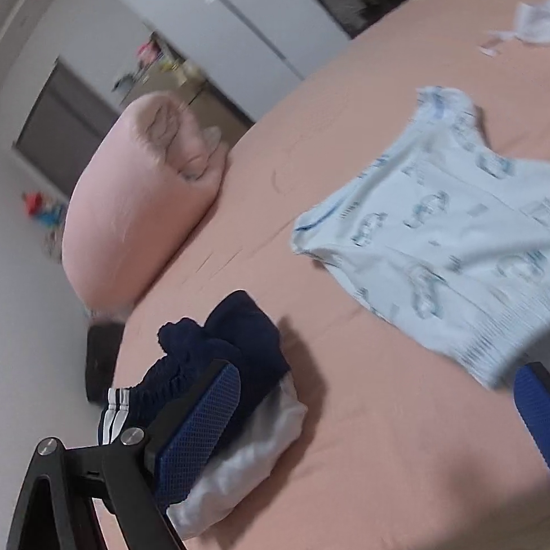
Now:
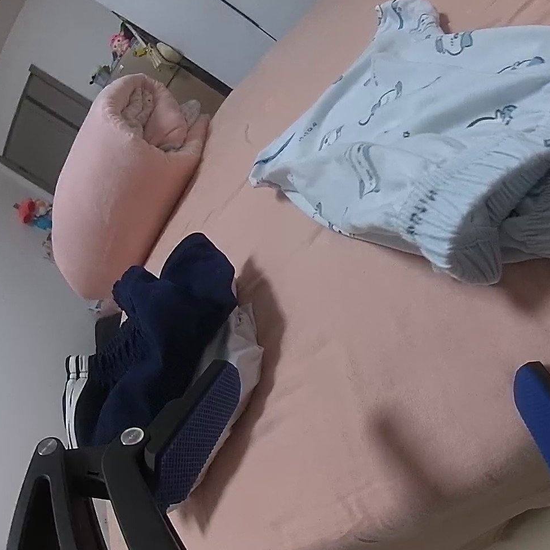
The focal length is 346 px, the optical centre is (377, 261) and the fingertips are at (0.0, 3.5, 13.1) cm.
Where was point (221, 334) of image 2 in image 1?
[270, 394]
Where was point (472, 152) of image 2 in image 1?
[513, 308]
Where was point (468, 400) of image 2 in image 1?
[483, 462]
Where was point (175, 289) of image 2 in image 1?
[232, 350]
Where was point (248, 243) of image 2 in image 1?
[283, 302]
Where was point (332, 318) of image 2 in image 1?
[373, 391]
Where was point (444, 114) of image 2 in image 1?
[487, 252]
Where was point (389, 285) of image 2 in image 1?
[426, 373]
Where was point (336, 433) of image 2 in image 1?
[374, 481]
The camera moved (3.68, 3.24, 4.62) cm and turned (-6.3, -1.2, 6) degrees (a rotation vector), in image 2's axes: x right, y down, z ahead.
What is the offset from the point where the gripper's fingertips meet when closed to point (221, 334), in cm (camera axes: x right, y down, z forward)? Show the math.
In image 1: (270, 394)
Lens distortion: too large to triangulate
Estimated depth ≈ 19.6 cm
Right of the camera ≈ -9.7 cm
Down from the camera ≈ 4.5 cm
From the fingertips = (right, down, depth) - fingertips = (-9.7, 4.5, 19.6) - (0.0, 3.5, 13.1) = (-9.7, 1.0, 6.5) cm
Between the fingers? no
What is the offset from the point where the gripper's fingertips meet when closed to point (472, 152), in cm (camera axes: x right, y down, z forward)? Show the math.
In image 1: (513, 308)
Lens distortion: too large to triangulate
Estimated depth ≈ 10.7 cm
Right of the camera ≈ 3.1 cm
Down from the camera ≈ -3.6 cm
From the fingertips = (right, down, depth) - fingertips = (3.1, -3.6, 10.7) - (0.0, 3.5, 13.1) = (3.1, -7.1, -2.4) cm
Between the fingers? no
